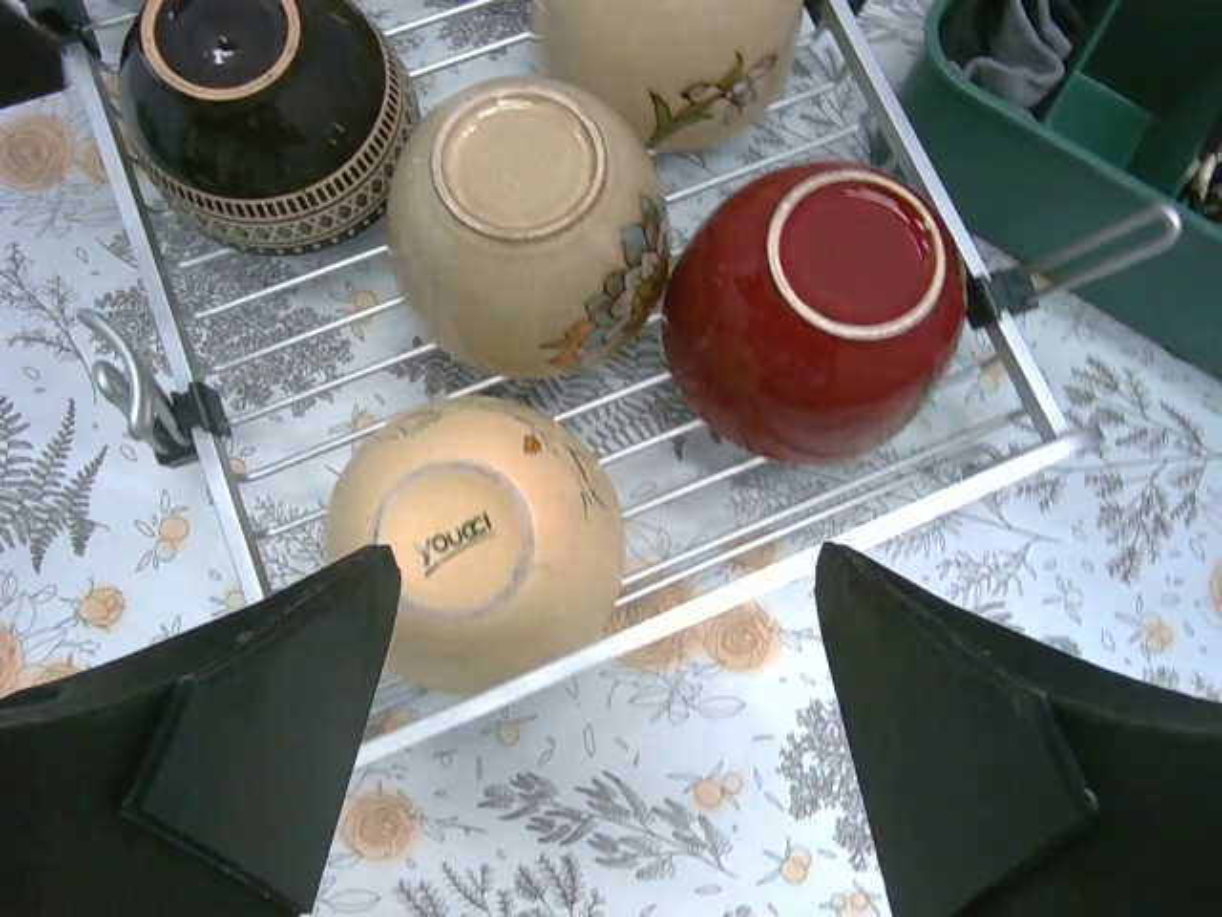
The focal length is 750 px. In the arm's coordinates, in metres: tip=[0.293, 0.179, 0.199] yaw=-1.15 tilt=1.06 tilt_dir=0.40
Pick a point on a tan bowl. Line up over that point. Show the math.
Tan bowl: pixel (493, 507)
Where the gripper would land: (599, 582)
Offset right in the image ~ -0.032 m
Offset up in the image ~ 0.021 m
Image right, in the arm's axes = (cos(yaw), sin(yaw)) = (cos(-1.15), sin(-1.15)) = (0.408, -0.913)
Image up, in the arm's axes = (-sin(yaw), cos(yaw)) = (0.913, 0.408)
Move = offset right * image right + offset up * image up = -0.032 * (0.408, -0.913) + 0.021 * (0.913, 0.408) = (0.006, 0.038) m
Goal = tip + move = (0.293, 0.179) + (0.006, 0.038) = (0.299, 0.217) m
Length of the move = sqrt(0.006**2 + 0.038**2) = 0.038 m
Lined up already (within 0.02 m)? 0.038 >= 0.02, so no
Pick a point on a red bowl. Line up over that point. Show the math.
Red bowl: pixel (816, 297)
Where the gripper would land: (599, 582)
Offset right in the image ~ 0.070 m
Offset up in the image ~ 0.089 m
Image right, in the arm's axes = (cos(yaw), sin(yaw)) = (cos(-1.15), sin(-1.15)) = (0.408, -0.913)
Image up, in the arm's axes = (-sin(yaw), cos(yaw)) = (0.913, 0.408)
Move = offset right * image right + offset up * image up = 0.070 * (0.408, -0.913) + 0.089 * (0.913, 0.408) = (0.110, -0.028) m
Goal = tip + move = (0.293, 0.179) + (0.110, -0.028) = (0.403, 0.151) m
Length of the move = sqrt(0.110**2 + (-0.028)**2) = 0.114 m
Lined up already (within 0.02 m)? 0.114 >= 0.02, so no
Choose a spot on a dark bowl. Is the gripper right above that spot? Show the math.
Dark bowl: pixel (270, 109)
Where the gripper would land: (599, 582)
Offset right in the image ~ -0.114 m
Offset up in the image ~ 0.159 m
Image right, in the arm's axes = (cos(yaw), sin(yaw)) = (cos(-1.15), sin(-1.15)) = (0.408, -0.913)
Image up, in the arm's axes = (-sin(yaw), cos(yaw)) = (0.913, 0.408)
Move = offset right * image right + offset up * image up = -0.114 * (0.408, -0.913) + 0.159 * (0.913, 0.408) = (0.099, 0.169) m
Goal = tip + move = (0.293, 0.179) + (0.099, 0.169) = (0.392, 0.348) m
Length of the move = sqrt(0.099**2 + 0.169**2) = 0.196 m
Lined up (within 0.02 m)? 0.196 >= 0.02, so no
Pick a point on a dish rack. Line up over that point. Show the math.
Dish rack: pixel (951, 459)
Where the gripper would land: (599, 582)
Offset right in the image ~ 0.164 m
Offset up in the image ~ 0.059 m
Image right, in the arm's axes = (cos(yaw), sin(yaw)) = (cos(-1.15), sin(-1.15)) = (0.408, -0.913)
Image up, in the arm's axes = (-sin(yaw), cos(yaw)) = (0.913, 0.408)
Move = offset right * image right + offset up * image up = 0.164 * (0.408, -0.913) + 0.059 * (0.913, 0.408) = (0.121, -0.126) m
Goal = tip + move = (0.293, 0.179) + (0.121, -0.126) = (0.414, 0.053) m
Length of the move = sqrt(0.121**2 + (-0.126)**2) = 0.175 m
Lined up already (within 0.02 m)? 0.175 >= 0.02, so no
